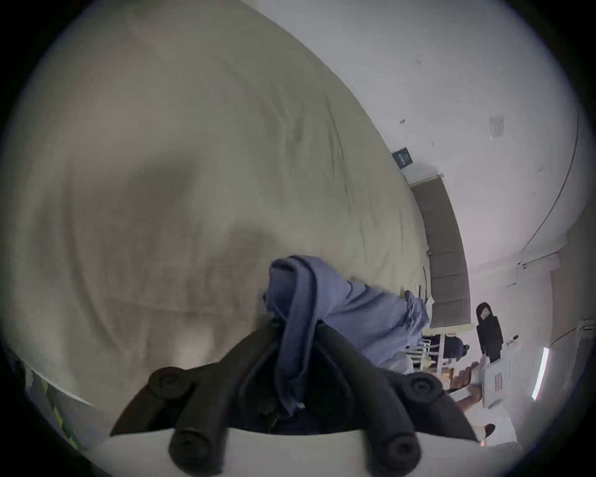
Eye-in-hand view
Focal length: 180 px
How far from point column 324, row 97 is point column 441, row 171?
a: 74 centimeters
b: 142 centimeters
b
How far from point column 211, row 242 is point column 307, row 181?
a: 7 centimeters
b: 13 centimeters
b
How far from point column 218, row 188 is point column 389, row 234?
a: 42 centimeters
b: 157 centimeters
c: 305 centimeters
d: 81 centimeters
a
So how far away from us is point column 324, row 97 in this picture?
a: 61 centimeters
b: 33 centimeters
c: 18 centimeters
b
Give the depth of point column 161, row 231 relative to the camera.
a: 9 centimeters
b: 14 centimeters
a
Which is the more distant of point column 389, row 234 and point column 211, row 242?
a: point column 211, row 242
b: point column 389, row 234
b
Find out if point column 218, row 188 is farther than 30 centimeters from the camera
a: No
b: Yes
a
